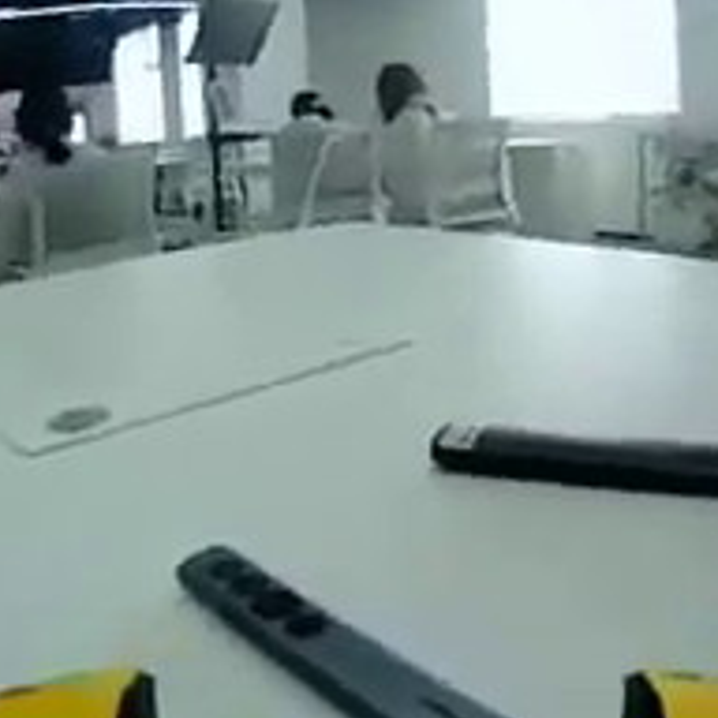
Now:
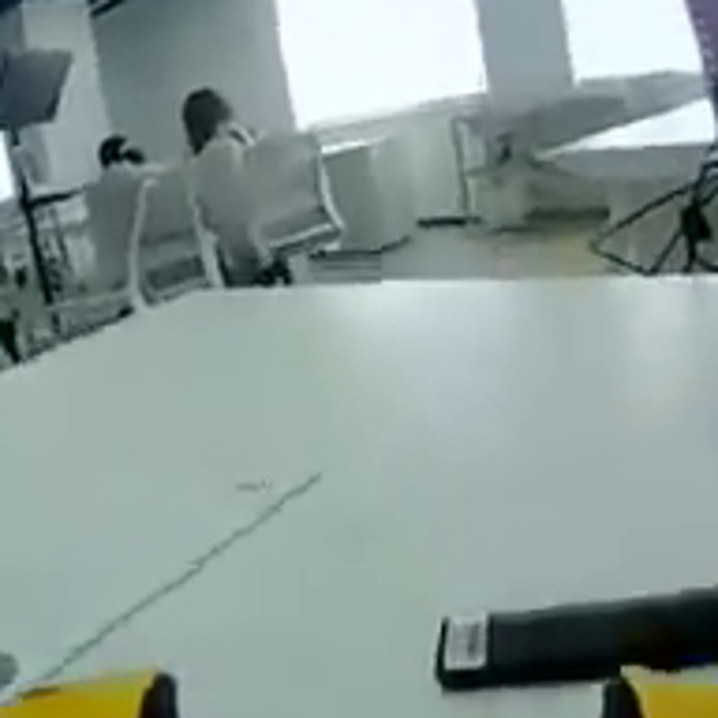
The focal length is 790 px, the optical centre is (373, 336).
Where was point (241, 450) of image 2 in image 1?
[345, 322]
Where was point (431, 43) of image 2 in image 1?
[631, 56]
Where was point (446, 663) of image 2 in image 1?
[440, 444]
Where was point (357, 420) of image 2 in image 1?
[451, 315]
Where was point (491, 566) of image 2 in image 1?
[517, 413]
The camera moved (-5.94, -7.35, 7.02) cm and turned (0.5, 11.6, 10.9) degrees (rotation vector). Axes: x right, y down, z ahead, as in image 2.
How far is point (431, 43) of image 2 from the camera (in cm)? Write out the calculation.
In image 1: (631, 56)
Lens distortion: too large to triangulate
Depth by eye ~ 490.2 cm
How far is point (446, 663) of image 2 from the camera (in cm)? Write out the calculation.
In image 1: (440, 444)
Lens distortion: too large to triangulate
Depth by eye ~ 29.6 cm
